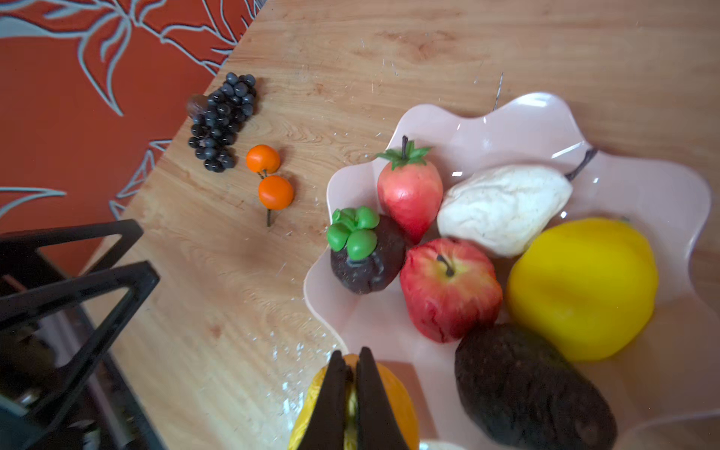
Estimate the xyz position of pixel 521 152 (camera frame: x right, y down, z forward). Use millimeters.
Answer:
(142, -50, 210)

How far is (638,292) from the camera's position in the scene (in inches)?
5.14

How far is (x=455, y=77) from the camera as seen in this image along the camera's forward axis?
1.031 ft

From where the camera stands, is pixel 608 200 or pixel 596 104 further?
pixel 596 104

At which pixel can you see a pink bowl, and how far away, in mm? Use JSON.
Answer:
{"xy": [507, 117], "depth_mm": 208}

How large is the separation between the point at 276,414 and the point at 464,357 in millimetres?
200

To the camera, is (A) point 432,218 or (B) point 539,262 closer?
(B) point 539,262

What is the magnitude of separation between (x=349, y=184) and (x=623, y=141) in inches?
9.71

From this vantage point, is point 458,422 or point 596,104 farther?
point 596,104

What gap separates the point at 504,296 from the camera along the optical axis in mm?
184

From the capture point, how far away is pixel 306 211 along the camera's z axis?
1.062ft

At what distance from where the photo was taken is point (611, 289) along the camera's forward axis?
13.1 centimetres

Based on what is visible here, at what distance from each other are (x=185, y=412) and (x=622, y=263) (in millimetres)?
405

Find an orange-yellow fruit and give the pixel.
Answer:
[398, 392]

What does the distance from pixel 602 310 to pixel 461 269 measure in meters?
0.070

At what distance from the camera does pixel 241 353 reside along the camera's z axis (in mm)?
284

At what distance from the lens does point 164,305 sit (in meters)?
0.354

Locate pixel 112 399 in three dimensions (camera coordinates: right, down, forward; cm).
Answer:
(-32.1, 23.0, 33.9)

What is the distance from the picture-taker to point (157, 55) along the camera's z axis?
0.495 metres
